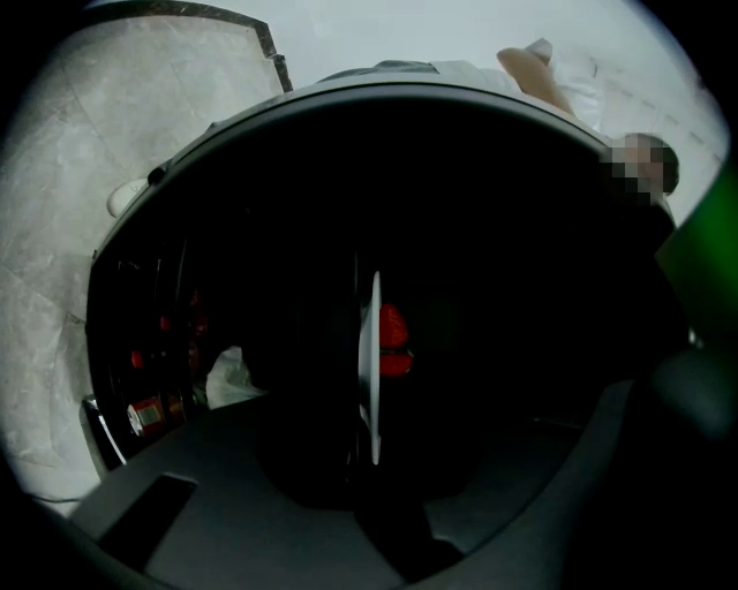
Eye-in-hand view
the white bag at (x=232, y=375) / the point at (x=227, y=353) distance:
38 mm
range to the white bag at (x=232, y=375):
219 mm
estimated depth of the point at (x=227, y=353):
234 mm
